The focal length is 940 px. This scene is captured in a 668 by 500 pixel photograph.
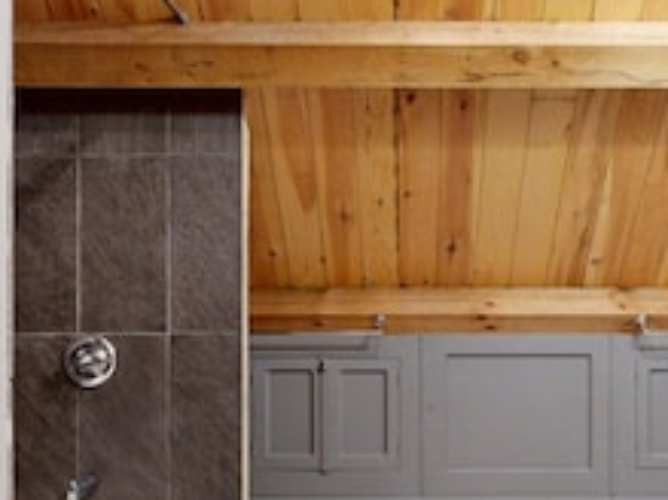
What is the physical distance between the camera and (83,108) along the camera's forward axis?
12.8 feet

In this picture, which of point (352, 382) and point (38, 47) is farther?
point (352, 382)

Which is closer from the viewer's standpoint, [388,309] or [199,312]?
[199,312]

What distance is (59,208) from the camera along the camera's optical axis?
154 inches

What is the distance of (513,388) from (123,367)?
1962mm

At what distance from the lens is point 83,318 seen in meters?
3.85

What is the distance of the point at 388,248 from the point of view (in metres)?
4.58

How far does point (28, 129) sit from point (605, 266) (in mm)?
2709

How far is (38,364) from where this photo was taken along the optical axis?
152 inches

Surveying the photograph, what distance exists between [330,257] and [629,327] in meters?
1.55

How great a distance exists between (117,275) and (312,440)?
144 centimetres

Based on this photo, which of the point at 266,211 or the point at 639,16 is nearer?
the point at 639,16

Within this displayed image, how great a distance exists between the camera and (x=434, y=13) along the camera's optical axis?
11.5 feet

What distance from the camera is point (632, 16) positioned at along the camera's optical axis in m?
3.42

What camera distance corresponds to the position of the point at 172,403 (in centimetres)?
380

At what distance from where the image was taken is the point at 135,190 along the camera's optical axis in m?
3.87

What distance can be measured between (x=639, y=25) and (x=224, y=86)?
5.19ft

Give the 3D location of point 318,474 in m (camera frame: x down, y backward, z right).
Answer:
(1.13, -4.70, -0.07)

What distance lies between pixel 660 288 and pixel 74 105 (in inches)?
114

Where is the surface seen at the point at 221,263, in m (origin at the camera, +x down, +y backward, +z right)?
(0.06, -3.80, -0.44)

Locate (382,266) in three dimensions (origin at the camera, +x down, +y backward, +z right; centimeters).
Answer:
(9, -469, 25)
